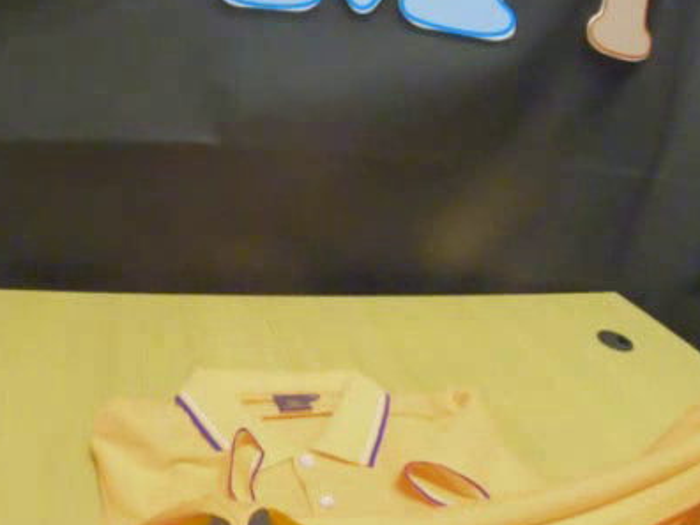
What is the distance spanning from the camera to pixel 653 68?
0.713 m

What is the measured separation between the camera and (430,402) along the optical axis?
491 millimetres

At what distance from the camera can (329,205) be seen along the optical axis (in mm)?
689

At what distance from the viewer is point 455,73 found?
65.9 cm

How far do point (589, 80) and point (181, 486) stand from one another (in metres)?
0.737

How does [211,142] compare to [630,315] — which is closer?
[211,142]

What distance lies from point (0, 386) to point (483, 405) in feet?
1.432

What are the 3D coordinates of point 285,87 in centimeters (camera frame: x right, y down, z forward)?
(-6.9, -23.0, 62.2)

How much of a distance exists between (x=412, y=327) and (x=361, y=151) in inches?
9.66

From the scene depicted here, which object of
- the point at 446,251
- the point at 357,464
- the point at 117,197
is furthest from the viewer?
the point at 446,251

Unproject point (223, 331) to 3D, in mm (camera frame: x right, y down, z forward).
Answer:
(-129, 81, 567)

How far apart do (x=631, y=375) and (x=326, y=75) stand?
0.541 meters

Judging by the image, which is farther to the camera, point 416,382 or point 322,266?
point 322,266

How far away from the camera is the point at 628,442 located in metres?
0.482

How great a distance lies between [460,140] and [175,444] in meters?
0.528

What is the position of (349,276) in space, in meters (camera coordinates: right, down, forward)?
(0.000, 0.021, 0.736)

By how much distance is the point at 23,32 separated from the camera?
1.663 feet

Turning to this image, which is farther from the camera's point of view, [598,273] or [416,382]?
[598,273]

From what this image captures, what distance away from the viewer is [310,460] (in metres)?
0.402

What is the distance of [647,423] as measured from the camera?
0.515m

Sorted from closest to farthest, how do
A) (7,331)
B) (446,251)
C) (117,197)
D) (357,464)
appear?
1. (357,464)
2. (7,331)
3. (117,197)
4. (446,251)

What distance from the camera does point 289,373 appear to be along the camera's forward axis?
507mm

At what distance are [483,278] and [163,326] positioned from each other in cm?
45.2
